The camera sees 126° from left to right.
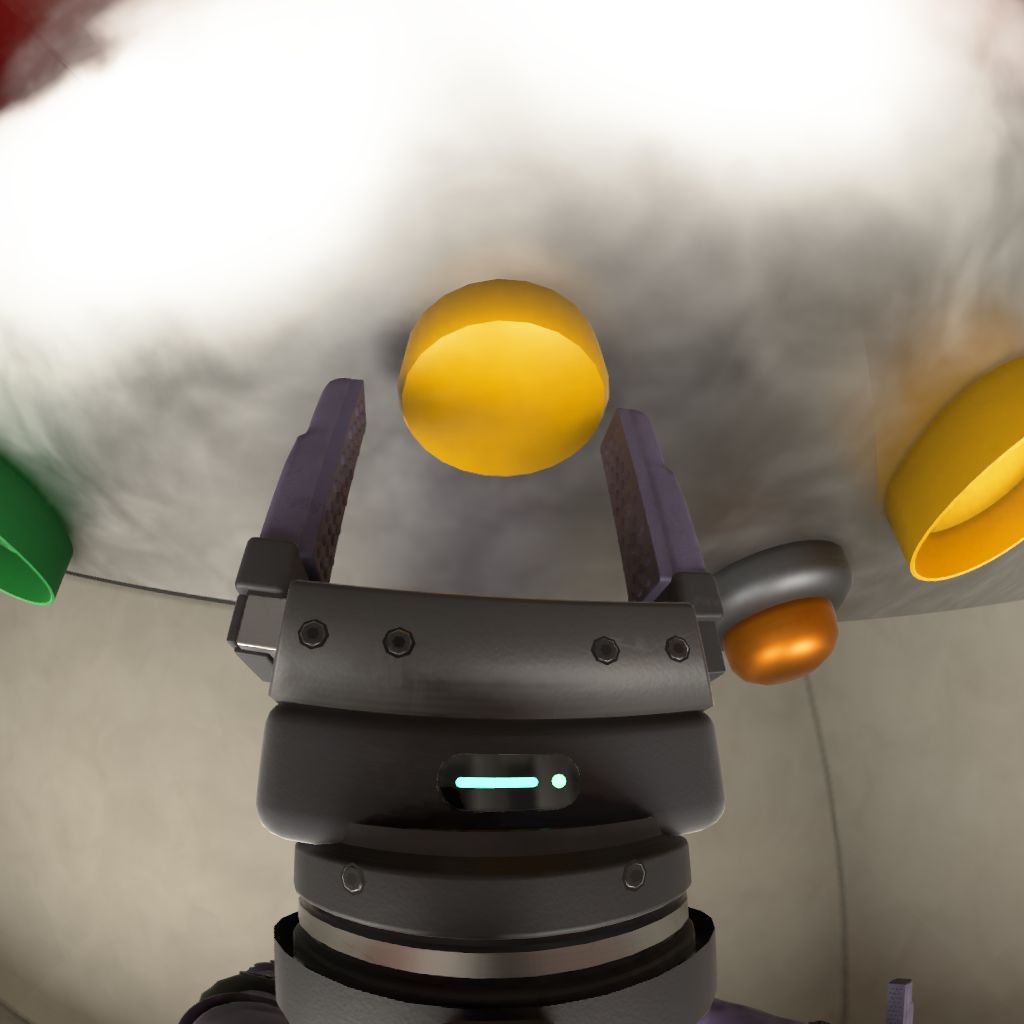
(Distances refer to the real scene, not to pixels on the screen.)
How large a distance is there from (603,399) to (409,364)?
0.173ft

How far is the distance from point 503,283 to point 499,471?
0.188 feet

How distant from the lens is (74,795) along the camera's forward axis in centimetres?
133.7

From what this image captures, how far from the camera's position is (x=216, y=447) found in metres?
0.158

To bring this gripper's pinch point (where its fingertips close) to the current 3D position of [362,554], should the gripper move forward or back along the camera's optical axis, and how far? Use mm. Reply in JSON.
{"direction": "forward", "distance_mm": 94}

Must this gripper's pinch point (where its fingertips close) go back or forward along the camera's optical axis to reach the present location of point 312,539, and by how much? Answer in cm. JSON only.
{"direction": "back", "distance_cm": 4.3}

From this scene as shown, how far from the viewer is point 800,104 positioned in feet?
0.220

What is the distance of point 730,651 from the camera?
25.0 cm

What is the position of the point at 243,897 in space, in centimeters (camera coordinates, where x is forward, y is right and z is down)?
(136.2, -123.0, 176.6)

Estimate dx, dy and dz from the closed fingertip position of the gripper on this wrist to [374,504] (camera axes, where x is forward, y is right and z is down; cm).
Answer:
(6.3, -5.1, 2.4)

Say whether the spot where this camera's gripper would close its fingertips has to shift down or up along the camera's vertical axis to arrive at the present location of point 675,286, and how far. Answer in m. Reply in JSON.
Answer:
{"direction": "up", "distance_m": 0.036}

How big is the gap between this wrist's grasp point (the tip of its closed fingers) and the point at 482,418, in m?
0.004

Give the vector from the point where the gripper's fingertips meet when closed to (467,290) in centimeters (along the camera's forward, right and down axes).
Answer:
(-1.5, -0.5, -3.1)

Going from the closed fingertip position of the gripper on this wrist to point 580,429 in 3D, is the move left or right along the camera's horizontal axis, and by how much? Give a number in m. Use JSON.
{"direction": "right", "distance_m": 0.026}

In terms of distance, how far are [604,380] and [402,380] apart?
54 mm

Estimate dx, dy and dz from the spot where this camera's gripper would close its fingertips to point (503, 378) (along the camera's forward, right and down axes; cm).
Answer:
(-1.3, 0.4, -0.6)

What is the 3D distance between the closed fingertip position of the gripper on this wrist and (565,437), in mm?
23

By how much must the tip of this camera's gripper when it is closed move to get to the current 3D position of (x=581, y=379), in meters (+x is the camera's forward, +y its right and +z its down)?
(-0.011, 0.024, -0.007)

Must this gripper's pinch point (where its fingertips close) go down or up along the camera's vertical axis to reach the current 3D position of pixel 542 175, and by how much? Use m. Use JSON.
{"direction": "up", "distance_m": 0.053}

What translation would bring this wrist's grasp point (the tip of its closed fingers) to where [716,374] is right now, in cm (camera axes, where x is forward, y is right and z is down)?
(1.2, 7.4, -1.8)
